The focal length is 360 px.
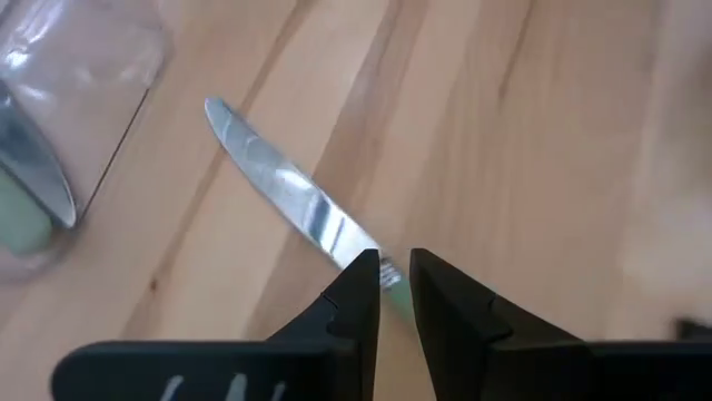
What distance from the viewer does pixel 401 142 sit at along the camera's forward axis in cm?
15.9

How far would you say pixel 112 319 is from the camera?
0.444ft

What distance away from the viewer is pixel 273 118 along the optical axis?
16.1 centimetres

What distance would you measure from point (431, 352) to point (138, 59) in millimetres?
178

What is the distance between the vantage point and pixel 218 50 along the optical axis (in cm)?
17.0

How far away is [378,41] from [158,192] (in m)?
0.121

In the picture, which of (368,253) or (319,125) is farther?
(319,125)

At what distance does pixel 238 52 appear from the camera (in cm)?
17.0

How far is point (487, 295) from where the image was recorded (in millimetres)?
72

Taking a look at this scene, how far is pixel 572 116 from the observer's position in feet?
0.542

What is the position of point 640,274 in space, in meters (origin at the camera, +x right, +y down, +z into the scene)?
(0.115, 0.029, 0.146)

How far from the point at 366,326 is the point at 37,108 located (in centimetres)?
18.5

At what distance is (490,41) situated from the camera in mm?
176

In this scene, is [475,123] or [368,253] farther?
[475,123]

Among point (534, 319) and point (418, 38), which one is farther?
point (418, 38)

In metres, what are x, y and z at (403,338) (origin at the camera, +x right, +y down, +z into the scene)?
(0.017, 0.050, 0.135)

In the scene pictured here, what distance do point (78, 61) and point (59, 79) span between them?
1.2cm

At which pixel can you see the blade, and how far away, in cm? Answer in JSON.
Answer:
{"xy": [279, 184], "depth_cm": 14.7}
